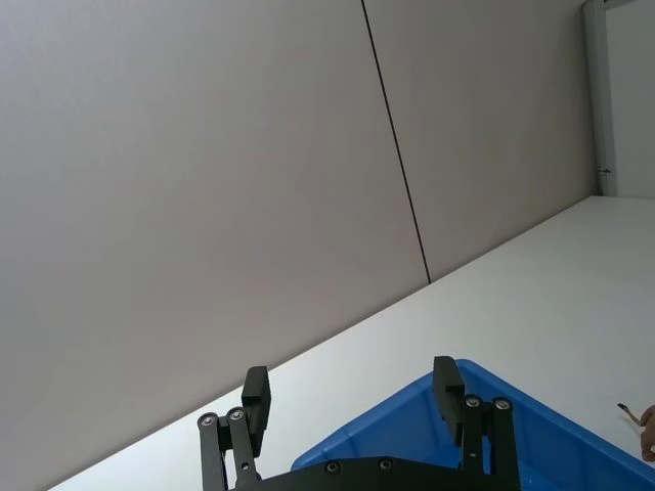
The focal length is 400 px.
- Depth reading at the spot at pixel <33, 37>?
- ~0.390 m
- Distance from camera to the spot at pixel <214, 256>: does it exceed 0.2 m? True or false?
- true
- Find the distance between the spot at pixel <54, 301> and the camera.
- ~0.420 m
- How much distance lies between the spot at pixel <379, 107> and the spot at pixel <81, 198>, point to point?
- ~0.387 m
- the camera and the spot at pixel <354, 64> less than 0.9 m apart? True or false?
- true
